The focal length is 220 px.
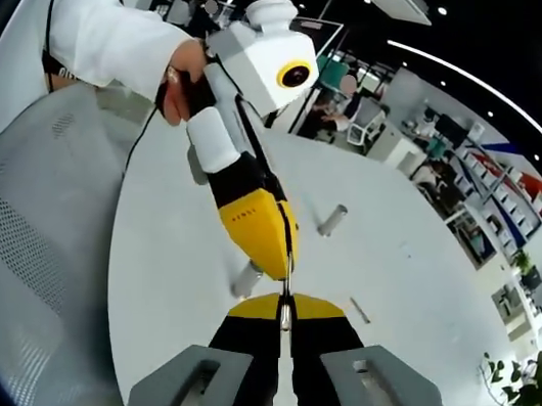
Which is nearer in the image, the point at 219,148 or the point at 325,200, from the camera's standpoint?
the point at 219,148

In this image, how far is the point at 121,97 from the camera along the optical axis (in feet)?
2.540

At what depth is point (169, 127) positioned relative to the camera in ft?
1.425

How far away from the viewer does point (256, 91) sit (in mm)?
142

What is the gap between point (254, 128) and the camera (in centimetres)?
15.4

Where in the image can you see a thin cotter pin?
(285, 309)

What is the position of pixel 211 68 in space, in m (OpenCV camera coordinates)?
(-0.037, -0.082, 0.111)

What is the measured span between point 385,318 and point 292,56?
1.215 ft

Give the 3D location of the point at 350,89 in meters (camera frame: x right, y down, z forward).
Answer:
(0.810, -1.163, 1.906)

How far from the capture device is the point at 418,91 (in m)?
4.000

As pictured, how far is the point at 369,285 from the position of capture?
0.326 meters

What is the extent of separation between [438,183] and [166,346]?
4640 mm

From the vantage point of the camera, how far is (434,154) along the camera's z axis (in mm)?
2980

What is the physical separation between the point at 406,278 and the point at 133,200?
522 millimetres

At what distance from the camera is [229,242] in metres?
0.286

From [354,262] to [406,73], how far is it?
20.166ft

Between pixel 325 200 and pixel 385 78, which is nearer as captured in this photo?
pixel 325 200

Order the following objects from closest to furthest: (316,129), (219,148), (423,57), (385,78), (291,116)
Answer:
(219,148) → (291,116) → (316,129) → (423,57) → (385,78)
